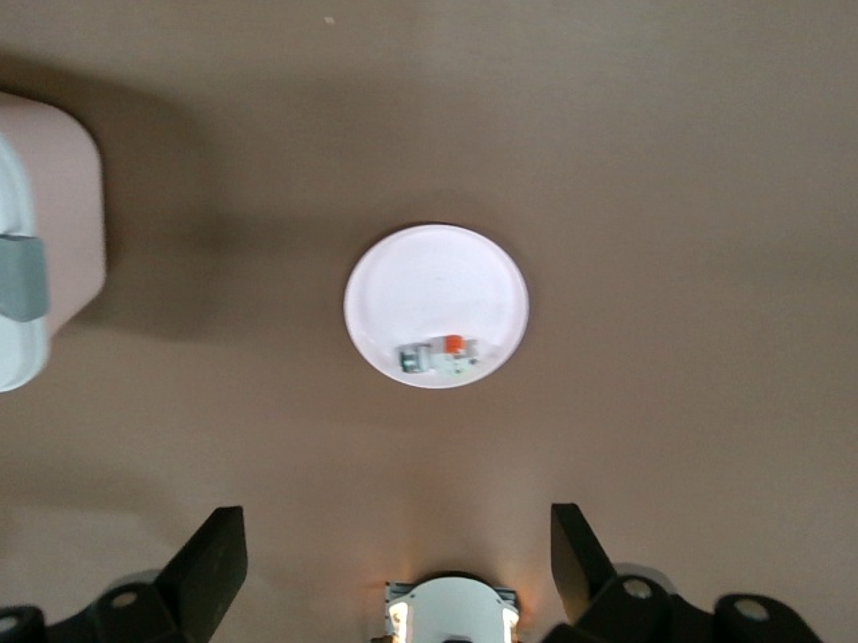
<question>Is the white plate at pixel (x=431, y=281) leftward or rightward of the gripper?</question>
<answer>right</answer>
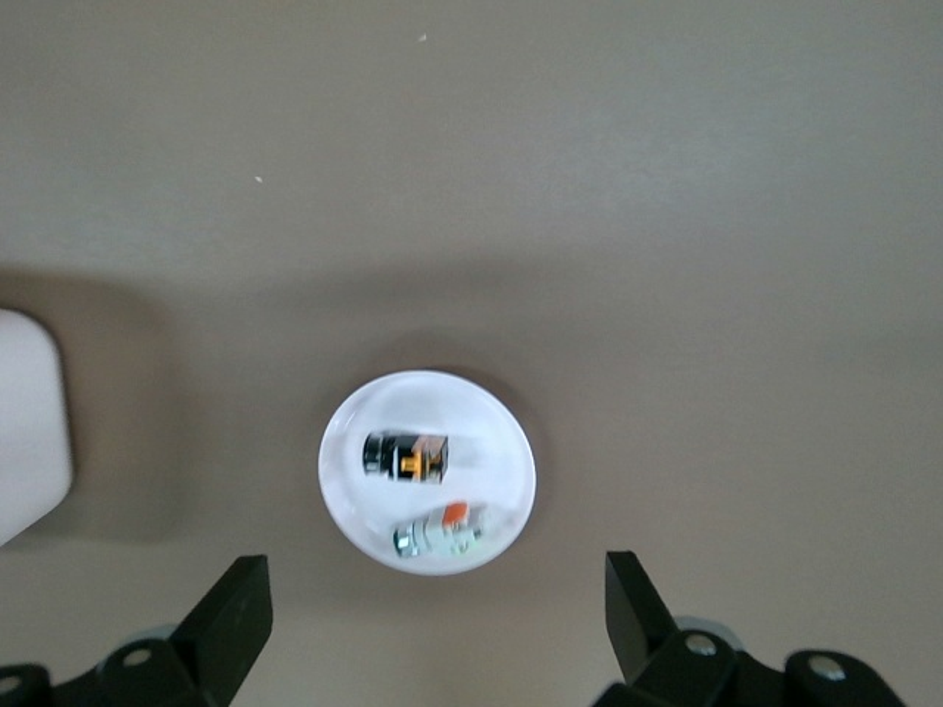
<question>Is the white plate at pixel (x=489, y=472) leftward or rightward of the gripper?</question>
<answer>right</answer>
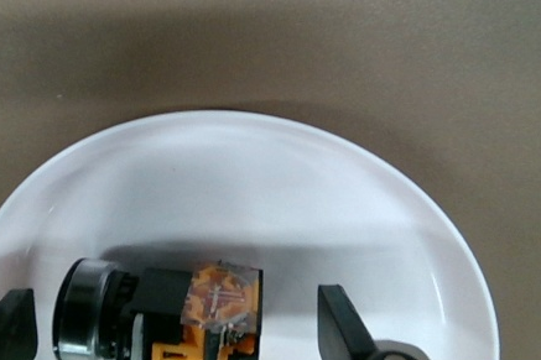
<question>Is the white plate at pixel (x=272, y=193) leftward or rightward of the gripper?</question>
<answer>right</answer>
